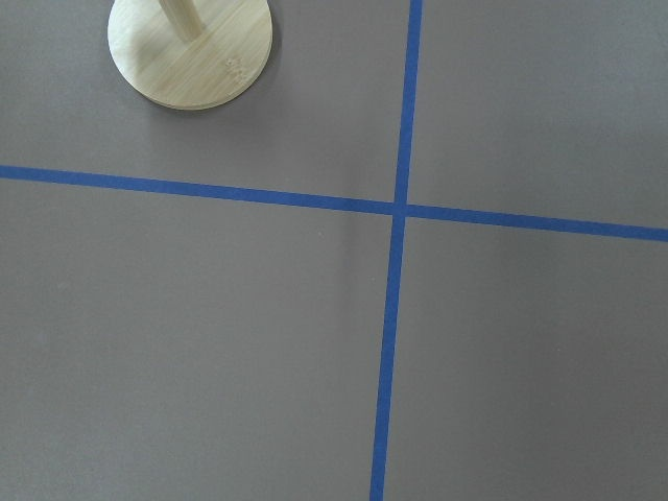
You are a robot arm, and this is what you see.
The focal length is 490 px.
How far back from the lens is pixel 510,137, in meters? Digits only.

0.384

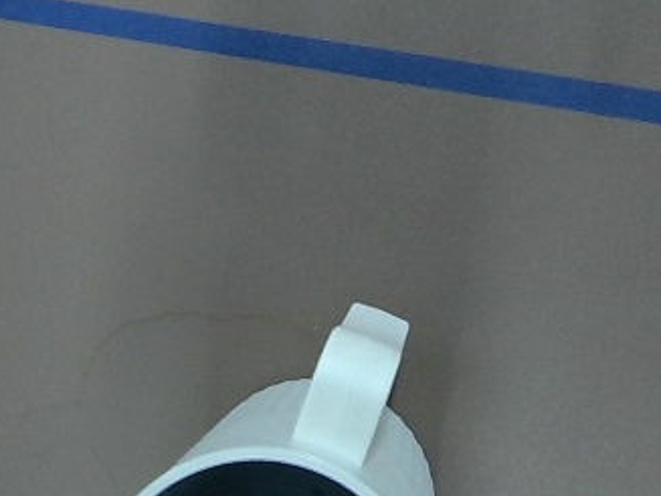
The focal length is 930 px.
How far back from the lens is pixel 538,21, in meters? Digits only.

0.296

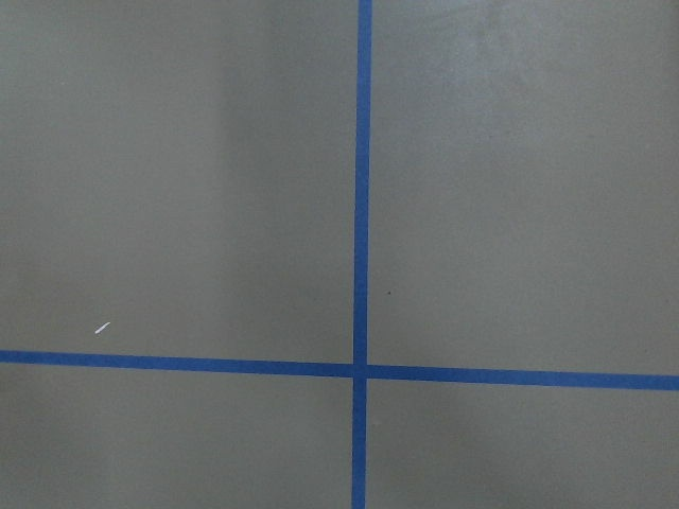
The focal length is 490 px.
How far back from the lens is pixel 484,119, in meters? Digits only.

0.343

